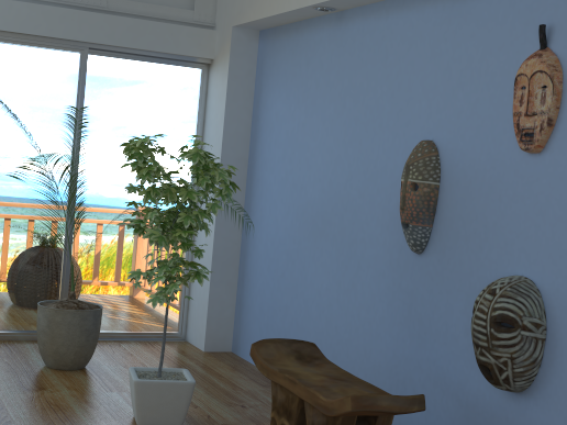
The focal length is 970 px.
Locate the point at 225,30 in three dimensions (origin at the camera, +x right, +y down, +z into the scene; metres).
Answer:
(-0.39, -1.24, 6.62)

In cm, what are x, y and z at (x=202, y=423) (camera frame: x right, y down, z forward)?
(-40, 104, 482)

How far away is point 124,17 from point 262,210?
160 centimetres

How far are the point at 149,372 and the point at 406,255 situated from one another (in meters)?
1.39

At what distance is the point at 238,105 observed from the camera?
21.6ft

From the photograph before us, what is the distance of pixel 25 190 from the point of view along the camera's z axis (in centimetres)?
642

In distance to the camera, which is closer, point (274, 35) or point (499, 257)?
point (499, 257)

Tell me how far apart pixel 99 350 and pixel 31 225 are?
3.09 ft

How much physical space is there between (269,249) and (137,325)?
1260mm

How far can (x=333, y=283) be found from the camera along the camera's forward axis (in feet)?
17.6

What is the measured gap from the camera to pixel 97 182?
6654mm

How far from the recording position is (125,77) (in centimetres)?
667

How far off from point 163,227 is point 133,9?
95.8 inches

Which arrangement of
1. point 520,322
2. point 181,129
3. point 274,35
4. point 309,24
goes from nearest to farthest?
point 520,322
point 309,24
point 274,35
point 181,129

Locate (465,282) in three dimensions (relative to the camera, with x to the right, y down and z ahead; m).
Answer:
(0.79, 0.31, 4.24)

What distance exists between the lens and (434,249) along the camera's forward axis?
14.7 feet

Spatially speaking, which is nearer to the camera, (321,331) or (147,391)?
(147,391)

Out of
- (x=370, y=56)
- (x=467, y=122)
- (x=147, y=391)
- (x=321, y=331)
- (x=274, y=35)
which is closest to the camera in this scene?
(x=467, y=122)

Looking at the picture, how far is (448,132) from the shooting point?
14.5 ft

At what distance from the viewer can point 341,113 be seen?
17.8 feet

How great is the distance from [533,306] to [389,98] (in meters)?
1.58

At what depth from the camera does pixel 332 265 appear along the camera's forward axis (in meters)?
5.40

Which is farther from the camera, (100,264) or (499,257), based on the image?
(100,264)
